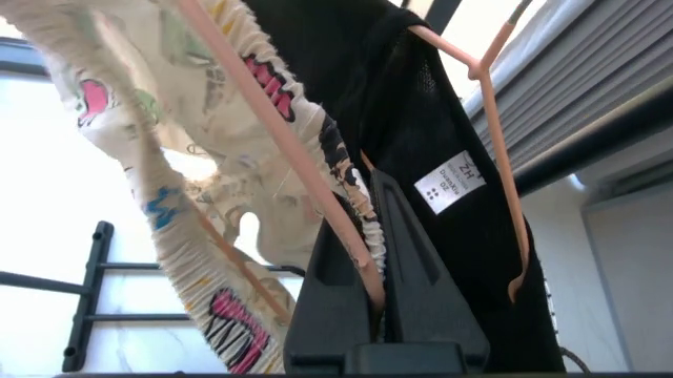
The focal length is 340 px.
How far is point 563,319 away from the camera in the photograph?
3.659ft

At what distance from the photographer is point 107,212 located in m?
0.95

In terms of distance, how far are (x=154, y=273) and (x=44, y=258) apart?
266 millimetres

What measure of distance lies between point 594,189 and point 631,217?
156mm

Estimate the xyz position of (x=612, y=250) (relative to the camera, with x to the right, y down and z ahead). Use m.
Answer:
(0.965, 0.215, 1.160)

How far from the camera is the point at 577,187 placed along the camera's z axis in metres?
1.28

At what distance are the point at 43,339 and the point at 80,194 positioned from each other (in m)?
0.38

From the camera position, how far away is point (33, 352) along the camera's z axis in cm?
83.5

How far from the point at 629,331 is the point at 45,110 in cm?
194.6

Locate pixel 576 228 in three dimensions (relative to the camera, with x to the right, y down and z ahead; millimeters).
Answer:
(885, 146, 1223)

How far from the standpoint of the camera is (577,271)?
1.17 m

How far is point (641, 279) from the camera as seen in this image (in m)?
1.07

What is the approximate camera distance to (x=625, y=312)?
3.638ft

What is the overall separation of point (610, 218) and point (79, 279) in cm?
167.3

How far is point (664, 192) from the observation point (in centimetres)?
103.8

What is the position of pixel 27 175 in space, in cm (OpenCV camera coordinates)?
(-83.0, -3.4, 91.3)

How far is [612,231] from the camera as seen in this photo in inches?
45.85

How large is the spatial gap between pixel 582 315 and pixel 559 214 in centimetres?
34.7
